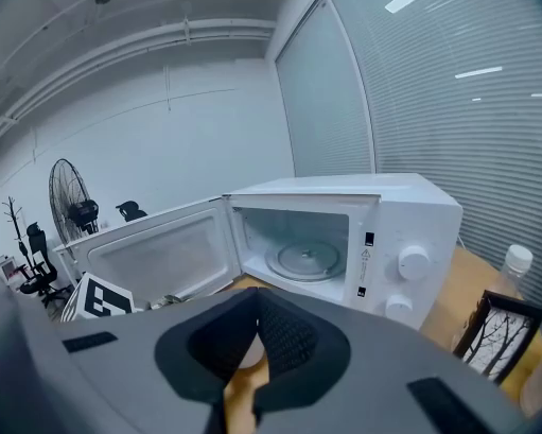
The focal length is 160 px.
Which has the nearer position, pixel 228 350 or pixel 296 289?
pixel 228 350

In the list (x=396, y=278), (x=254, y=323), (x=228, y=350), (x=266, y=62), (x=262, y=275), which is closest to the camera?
(x=228, y=350)

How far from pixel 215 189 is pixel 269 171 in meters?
0.69

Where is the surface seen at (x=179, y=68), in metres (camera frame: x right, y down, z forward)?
(-1.134, -1.864, 1.360)

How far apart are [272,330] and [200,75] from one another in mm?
2445

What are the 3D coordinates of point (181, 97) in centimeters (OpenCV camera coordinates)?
(-106.1, -143.5, 146.5)

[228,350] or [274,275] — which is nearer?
[228,350]

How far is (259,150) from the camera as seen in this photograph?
5.987 feet

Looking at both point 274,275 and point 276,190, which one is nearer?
point 276,190

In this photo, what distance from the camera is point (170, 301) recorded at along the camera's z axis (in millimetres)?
287

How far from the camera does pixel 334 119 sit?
1069mm

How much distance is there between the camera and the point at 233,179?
182.0cm

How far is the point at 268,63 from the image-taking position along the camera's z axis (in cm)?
157.7

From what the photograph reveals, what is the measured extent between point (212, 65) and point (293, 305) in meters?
2.54

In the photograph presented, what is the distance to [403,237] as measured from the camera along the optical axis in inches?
6.31

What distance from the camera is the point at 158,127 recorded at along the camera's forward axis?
145.8 centimetres

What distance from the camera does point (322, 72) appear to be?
3.201 ft

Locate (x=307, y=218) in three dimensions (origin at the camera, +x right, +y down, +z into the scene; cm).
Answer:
(13.5, 0.5, 59.2)

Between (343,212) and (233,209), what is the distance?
0.882 ft

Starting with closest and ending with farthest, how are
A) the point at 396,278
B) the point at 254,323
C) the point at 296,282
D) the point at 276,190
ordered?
the point at 254,323, the point at 396,278, the point at 276,190, the point at 296,282

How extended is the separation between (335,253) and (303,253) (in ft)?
0.30

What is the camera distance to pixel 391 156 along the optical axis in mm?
762

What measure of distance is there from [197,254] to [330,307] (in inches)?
13.81
